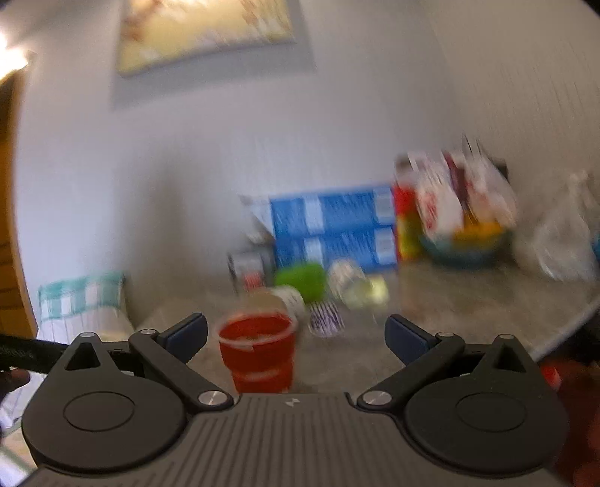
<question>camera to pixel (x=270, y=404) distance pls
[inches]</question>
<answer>It's 2.2 in away.</answer>
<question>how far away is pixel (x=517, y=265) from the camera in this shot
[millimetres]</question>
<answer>447 mm, roughly.</answer>
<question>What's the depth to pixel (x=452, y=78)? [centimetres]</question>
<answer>I'd estimate 90.3 cm.</answer>
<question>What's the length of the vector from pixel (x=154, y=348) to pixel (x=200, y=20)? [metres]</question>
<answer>Approximately 1.200 m.</answer>
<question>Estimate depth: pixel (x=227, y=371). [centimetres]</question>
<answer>Roughly 29.7 cm.</answer>
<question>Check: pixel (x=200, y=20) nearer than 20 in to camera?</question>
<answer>no</answer>
